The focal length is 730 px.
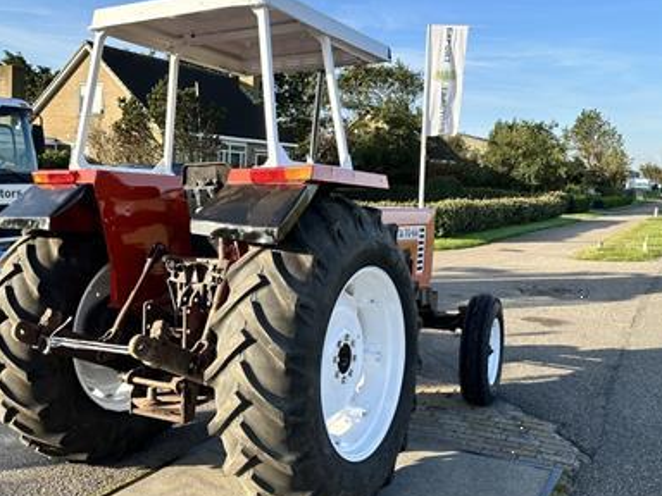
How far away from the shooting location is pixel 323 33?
3936 millimetres

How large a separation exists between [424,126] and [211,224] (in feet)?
29.6

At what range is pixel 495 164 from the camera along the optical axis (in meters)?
50.5

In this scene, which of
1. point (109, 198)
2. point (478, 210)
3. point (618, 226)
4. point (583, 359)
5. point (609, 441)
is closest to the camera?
point (109, 198)

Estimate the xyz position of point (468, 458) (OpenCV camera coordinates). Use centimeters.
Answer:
(84, 130, 455)

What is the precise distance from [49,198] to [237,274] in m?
1.25

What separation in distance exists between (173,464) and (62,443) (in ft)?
2.18

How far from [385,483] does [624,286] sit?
10674 millimetres

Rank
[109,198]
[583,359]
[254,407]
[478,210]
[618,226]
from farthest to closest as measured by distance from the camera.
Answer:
[618,226], [478,210], [583,359], [109,198], [254,407]

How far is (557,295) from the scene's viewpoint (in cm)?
1185

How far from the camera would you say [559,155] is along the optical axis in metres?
50.4

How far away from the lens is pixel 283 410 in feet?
9.85

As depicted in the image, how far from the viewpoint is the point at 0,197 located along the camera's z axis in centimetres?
812

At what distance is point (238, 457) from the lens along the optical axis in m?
3.05

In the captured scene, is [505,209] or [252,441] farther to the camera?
[505,209]

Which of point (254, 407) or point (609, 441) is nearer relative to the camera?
point (254, 407)

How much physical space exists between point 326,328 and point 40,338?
154cm

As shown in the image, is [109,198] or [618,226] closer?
[109,198]

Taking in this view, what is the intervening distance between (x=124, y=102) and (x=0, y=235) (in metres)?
16.5

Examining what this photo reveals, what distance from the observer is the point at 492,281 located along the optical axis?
43.5ft

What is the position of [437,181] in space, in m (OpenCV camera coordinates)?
(5.80, -3.65, 40.32)

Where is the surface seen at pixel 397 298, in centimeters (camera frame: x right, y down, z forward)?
(36, 28, 402)

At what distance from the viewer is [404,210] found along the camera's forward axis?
5.80 metres
